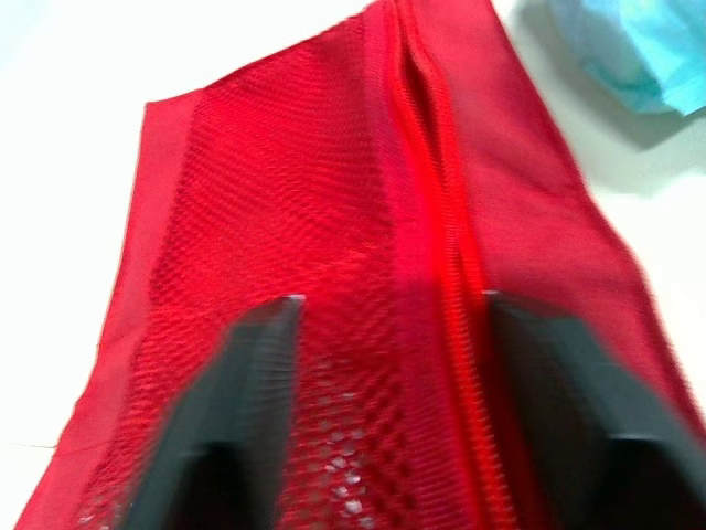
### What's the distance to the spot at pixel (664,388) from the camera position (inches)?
Roughly 3.4 in.

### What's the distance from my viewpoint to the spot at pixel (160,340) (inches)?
Roughly 5.2 in.

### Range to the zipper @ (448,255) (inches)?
Roughly 3.8 in.

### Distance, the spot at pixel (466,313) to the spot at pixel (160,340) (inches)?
Roughly 3.7 in.

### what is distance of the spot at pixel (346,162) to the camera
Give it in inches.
Roughly 5.1 in.

